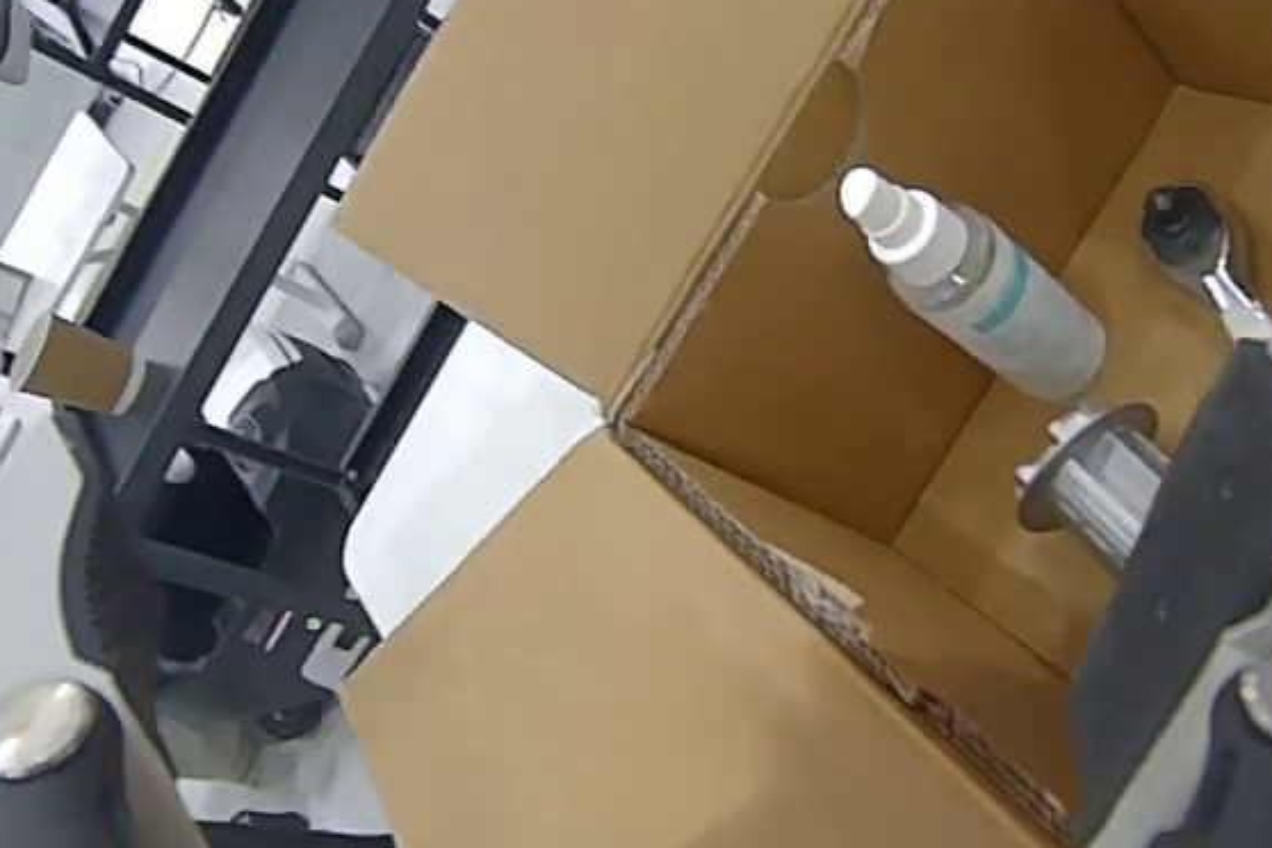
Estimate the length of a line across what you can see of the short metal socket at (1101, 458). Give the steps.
Real size ≈ 4.5 cm
Endpoints: (1067, 529), (1128, 406)
Apparent size = √((1128 − 1067)² + (529 − 406)²) = 137 px
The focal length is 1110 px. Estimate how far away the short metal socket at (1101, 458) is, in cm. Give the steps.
Distance from the camera = focal length × real size ÷ apparent size = 1110 × 4.5 ÷ 137 = 36.5 cm
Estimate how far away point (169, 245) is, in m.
1.023
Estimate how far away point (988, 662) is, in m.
0.340
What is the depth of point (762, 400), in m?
0.380
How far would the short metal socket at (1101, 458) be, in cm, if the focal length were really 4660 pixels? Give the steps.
Distance from the camera = focal length × real size ÷ apparent size = 4660 × 4.5 ÷ 137 = 153.1 cm
